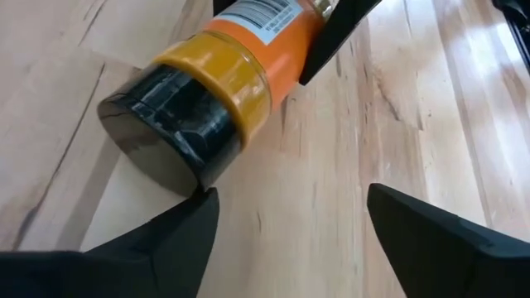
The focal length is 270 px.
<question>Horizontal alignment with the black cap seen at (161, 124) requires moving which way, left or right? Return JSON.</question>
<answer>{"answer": "left"}</answer>
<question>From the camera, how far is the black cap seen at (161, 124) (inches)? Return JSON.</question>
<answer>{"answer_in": 3}</answer>
